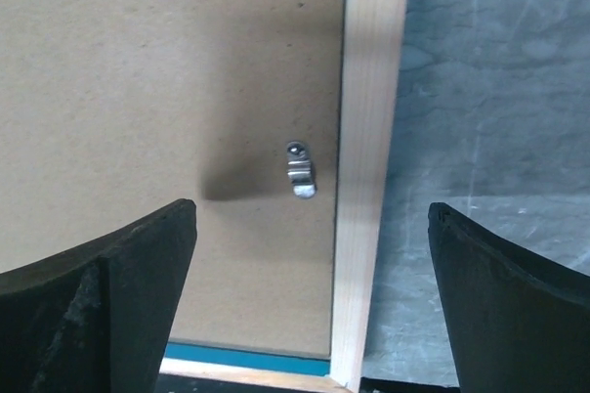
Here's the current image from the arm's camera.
* **gripper advance to level with the small metal clip:** 0.6 inches
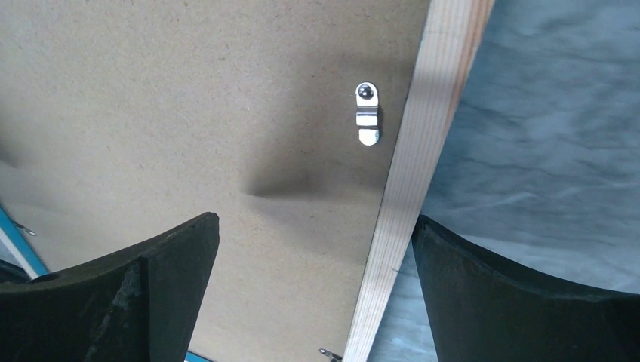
* **gripper advance to level with the metal clip at [367, 122]:** 0.6 inches
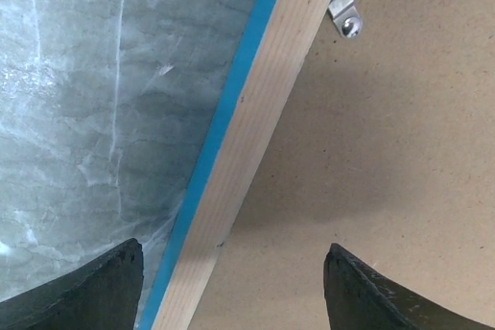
* **gripper advance to level with the metal clip at [342, 11]:** 1.8 inches
